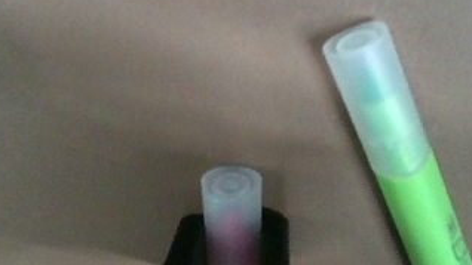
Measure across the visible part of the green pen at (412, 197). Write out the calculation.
Actual span: about 1.5 cm
Opposite edges: (388, 206), (446, 185)
Apparent span = sqrt((446 - 388)^2 + (206 - 185)^2) = 62 px
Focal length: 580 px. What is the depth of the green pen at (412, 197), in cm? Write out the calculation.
Distance from the camera = focal length * actual span / apparent span = 580 * 1.5 / 62 = 14.0 cm
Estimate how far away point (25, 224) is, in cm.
15.5
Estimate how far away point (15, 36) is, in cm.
13.4
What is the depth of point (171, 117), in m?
0.142
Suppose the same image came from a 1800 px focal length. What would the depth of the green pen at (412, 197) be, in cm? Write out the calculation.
Distance from the camera = focal length * actual span / apparent span = 1800 * 1.5 / 62 = 43.5 cm
